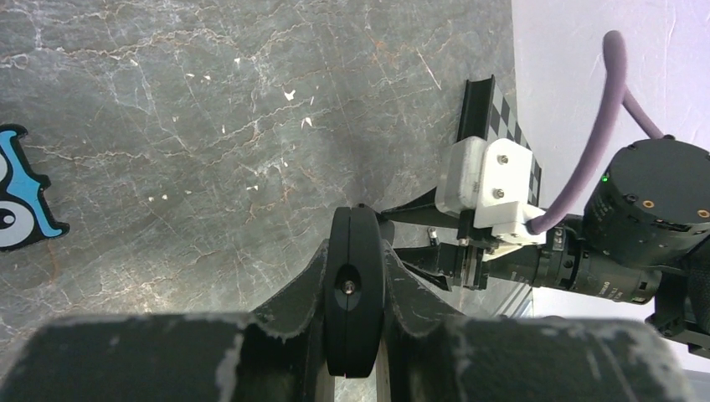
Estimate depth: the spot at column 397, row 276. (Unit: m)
0.101 metres.
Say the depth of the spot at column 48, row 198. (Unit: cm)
16.2 centimetres.
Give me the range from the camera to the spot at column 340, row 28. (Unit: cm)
31.4 centimetres.
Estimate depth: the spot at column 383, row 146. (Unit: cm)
36.5 centimetres.
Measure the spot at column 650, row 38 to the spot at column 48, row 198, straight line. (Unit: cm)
83.5 centimetres.
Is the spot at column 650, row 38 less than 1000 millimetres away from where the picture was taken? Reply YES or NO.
YES.
